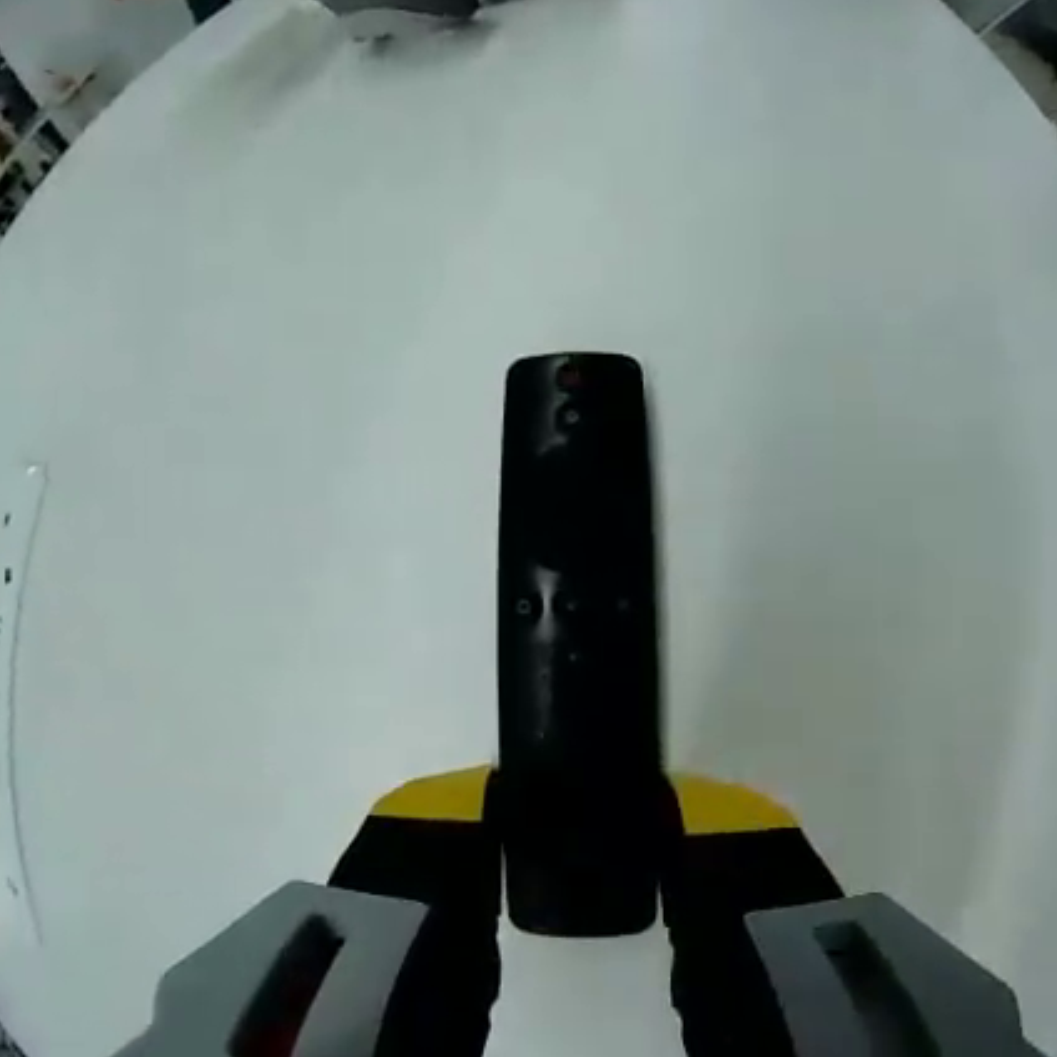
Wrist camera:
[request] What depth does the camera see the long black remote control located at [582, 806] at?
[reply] 10.1 cm, roughly.
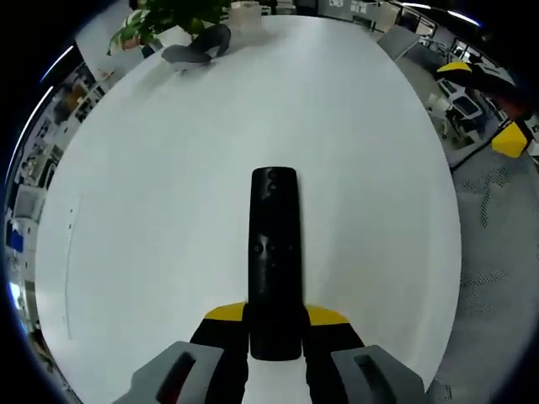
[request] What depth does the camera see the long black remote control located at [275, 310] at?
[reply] 10.2 cm, roughly.
